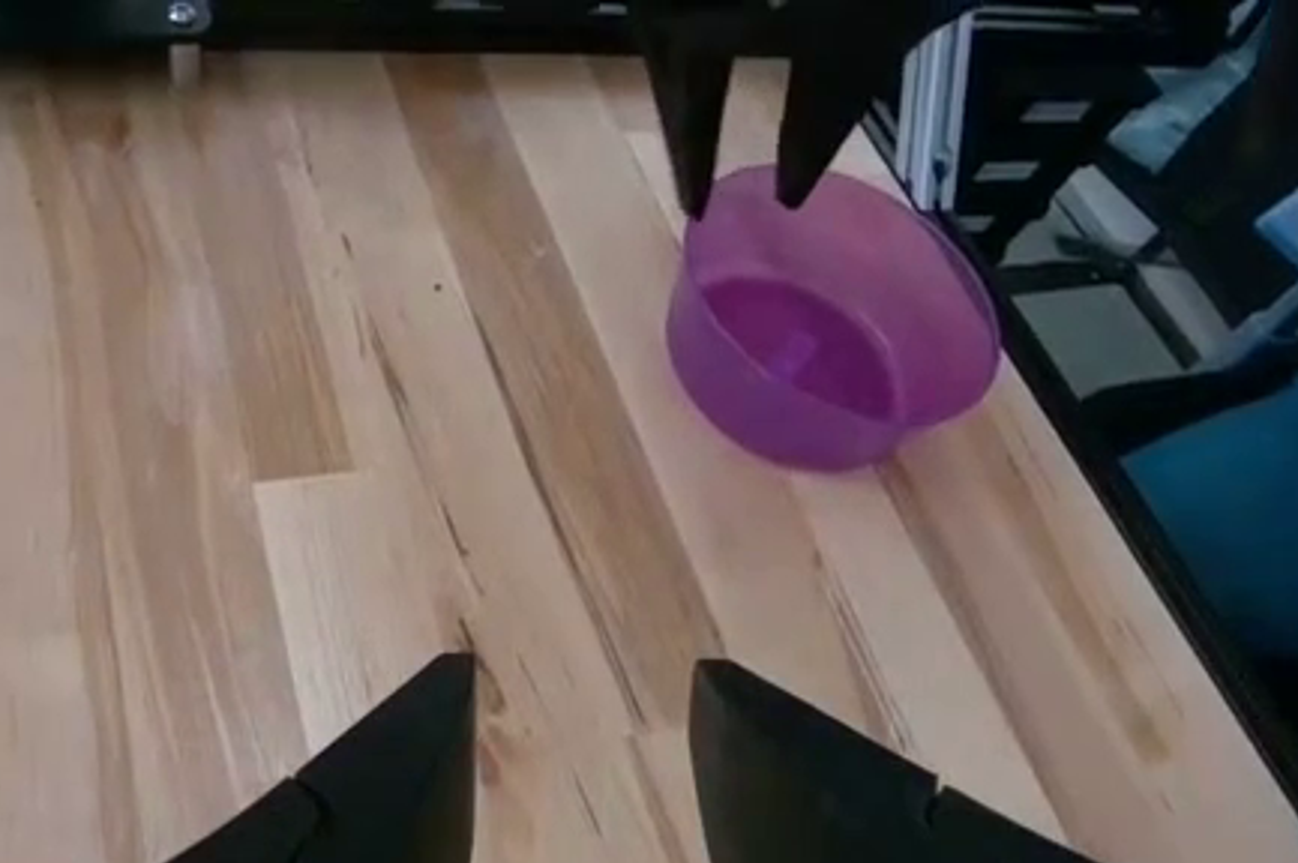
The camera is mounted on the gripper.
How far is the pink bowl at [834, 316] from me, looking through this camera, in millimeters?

397

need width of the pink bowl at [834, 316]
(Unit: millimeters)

117

